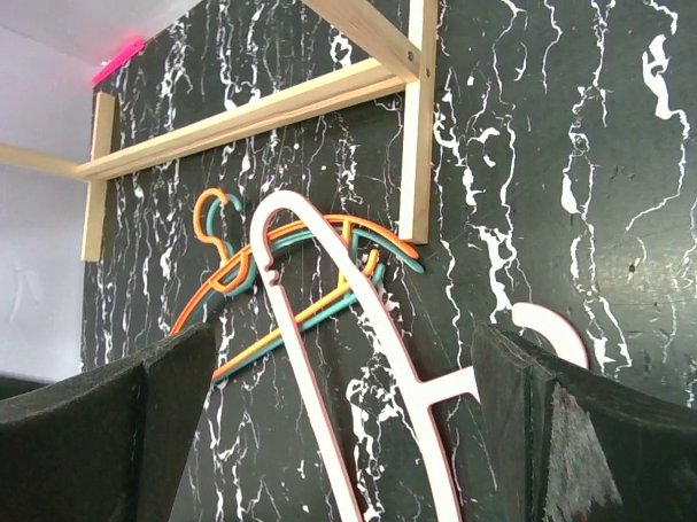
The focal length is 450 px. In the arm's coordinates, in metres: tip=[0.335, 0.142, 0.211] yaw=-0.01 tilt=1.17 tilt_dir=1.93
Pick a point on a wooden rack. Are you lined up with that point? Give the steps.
Wooden rack: pixel (402, 63)
Spot straight below the gripper: (536, 339)
Gap right in the image ≈ -0.068 m
Gap up in the image ≈ 0.200 m
Image right, in the arm's axes = (cos(yaw), sin(yaw)) = (cos(-0.01), sin(-0.01)) = (1.000, -0.010)
Image up, in the arm's axes = (-sin(yaw), cos(yaw)) = (0.010, 1.000)
Move = gap right * image right + gap up * image up = -0.068 * (1.000, -0.010) + 0.200 * (0.010, 1.000) = (-0.066, 0.201) m
Goal = tip + move = (0.335, 0.142) + (-0.066, 0.201) = (0.269, 0.343) m
Distance to move = sqrt((-0.066)^2 + 0.201^2) = 0.212 m
Lined up (within 0.02 m)? 0.212 >= 0.02, so no
